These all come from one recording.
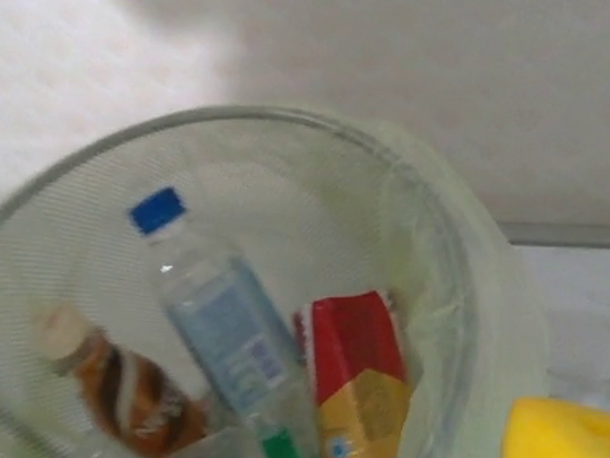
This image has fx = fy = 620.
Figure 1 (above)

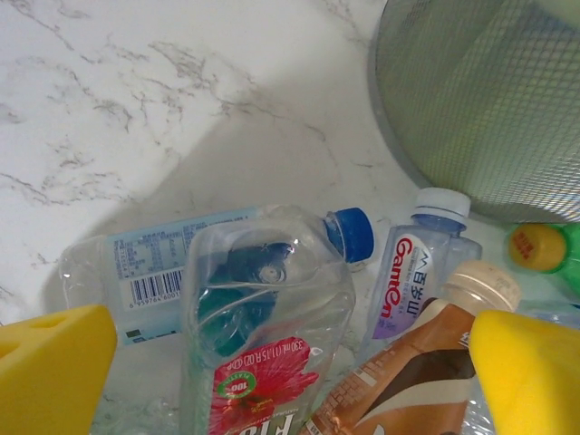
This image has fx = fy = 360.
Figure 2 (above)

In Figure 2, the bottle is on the right.
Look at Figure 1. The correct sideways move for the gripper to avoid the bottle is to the right.
